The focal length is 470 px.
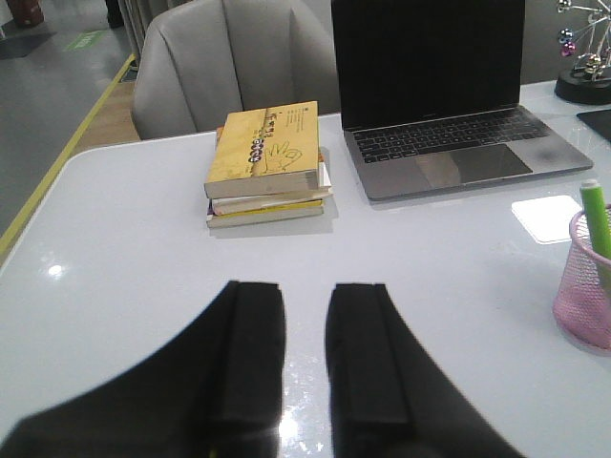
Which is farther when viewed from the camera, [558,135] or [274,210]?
[558,135]

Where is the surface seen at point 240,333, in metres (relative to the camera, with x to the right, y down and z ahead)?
(-0.013, 0.025, 0.093)

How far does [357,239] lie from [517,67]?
0.436m

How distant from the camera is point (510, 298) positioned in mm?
465

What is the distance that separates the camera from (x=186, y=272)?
0.549m

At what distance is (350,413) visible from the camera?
7.1 cm

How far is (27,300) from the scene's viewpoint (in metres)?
0.539

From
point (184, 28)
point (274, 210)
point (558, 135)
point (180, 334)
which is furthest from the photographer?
point (184, 28)

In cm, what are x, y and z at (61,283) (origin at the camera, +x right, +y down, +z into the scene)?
(-28.8, 9.0, 55.6)

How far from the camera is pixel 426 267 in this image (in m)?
0.511

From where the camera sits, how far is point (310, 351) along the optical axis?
43.7 cm

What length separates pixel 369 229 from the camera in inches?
22.74

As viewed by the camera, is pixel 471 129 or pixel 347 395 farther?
pixel 471 129

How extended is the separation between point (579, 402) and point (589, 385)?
0.77 inches

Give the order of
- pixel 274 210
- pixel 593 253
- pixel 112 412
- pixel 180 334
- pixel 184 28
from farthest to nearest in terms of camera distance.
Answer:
pixel 184 28
pixel 274 210
pixel 593 253
pixel 180 334
pixel 112 412

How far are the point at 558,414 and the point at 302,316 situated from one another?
0.763 feet

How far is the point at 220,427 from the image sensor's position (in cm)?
7.1

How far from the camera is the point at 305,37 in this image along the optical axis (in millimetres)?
1045

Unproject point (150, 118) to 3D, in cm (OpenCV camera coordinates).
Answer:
(-32.5, -18.6, 98.1)

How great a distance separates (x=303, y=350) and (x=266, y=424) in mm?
381

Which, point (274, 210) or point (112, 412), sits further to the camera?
point (274, 210)

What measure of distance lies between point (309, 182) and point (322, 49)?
544mm

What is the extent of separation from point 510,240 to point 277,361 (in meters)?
0.505
